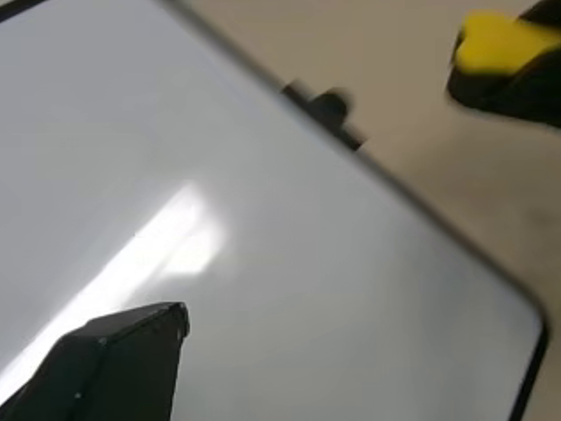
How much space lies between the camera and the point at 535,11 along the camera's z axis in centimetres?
24.7

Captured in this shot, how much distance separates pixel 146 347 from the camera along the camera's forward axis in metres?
0.087

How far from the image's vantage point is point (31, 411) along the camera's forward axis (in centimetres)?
6.8

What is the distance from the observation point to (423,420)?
0.657 ft

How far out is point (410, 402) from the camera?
0.663 feet

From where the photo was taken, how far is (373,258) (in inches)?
9.04

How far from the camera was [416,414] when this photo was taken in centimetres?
20.1

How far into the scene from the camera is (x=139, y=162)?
20.8 centimetres

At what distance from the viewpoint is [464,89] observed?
231mm
